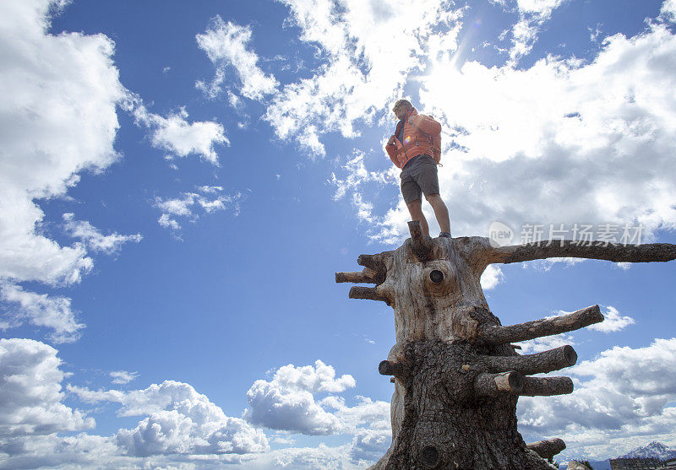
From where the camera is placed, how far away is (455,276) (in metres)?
3.73

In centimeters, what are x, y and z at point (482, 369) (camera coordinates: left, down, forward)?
(-123, 115, 295)

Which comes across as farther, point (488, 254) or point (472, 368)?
point (488, 254)

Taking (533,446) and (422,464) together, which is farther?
(533,446)

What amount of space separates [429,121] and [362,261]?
2989 mm

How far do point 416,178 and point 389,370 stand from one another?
11.5ft

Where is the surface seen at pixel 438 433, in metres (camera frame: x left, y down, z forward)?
(-0.80, 1.59, 2.77)

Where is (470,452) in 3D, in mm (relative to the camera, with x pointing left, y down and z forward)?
(-1009, 1664, 2637)

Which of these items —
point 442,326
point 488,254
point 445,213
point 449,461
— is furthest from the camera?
point 445,213

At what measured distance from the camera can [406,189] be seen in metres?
5.98

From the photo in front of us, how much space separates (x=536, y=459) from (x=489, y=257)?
2.16 metres

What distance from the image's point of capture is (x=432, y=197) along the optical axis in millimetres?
5352

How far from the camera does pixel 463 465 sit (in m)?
2.56

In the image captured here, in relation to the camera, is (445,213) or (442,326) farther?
(445,213)

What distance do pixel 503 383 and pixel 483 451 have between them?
0.61m

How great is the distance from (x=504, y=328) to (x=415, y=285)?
98 centimetres

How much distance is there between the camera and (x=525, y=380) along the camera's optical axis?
2.76m

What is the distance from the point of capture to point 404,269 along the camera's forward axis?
13.4 ft

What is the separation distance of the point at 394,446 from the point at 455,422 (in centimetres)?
59

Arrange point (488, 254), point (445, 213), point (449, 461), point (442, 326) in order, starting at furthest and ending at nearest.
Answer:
1. point (445, 213)
2. point (488, 254)
3. point (442, 326)
4. point (449, 461)

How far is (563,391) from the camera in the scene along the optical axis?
109 inches

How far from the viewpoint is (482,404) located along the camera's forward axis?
2.94 meters

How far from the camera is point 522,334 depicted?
2.95 meters
